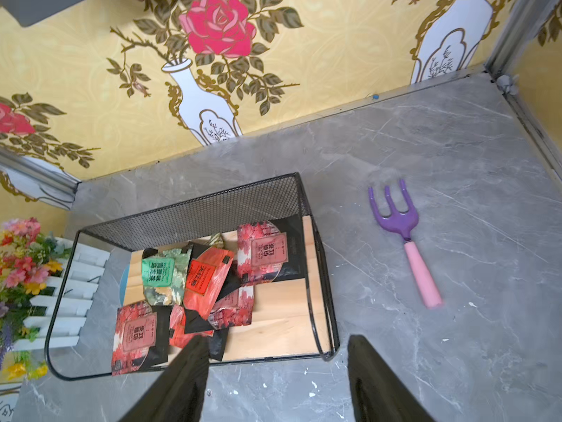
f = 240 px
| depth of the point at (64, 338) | 19.7 in |
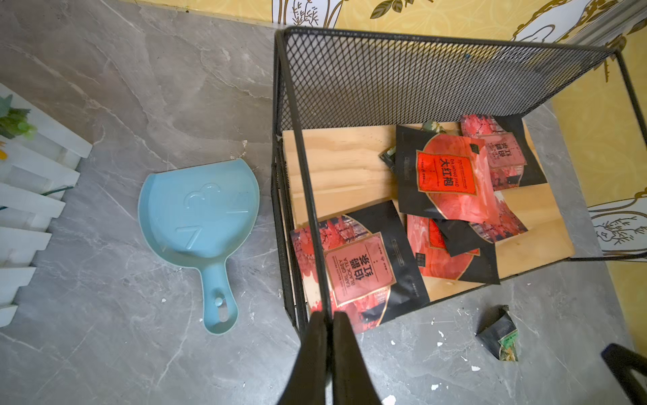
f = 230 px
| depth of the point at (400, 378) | 12.4 in |
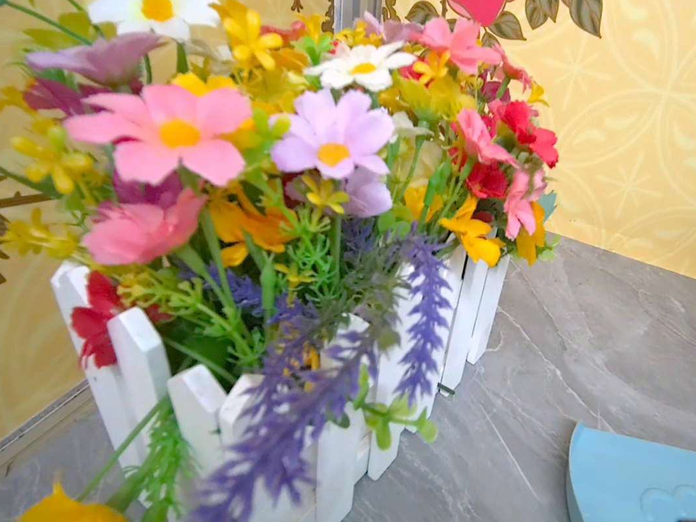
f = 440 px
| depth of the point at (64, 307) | 6.0 in |
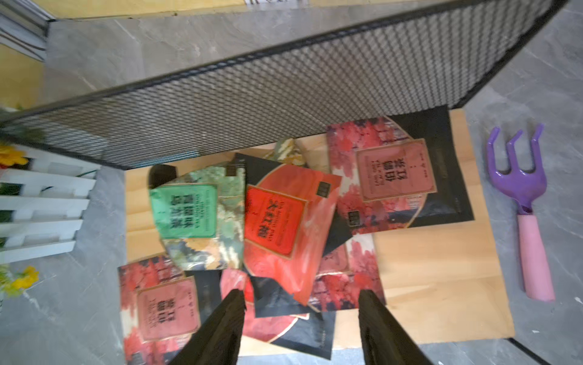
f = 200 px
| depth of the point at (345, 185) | 6.2 in |
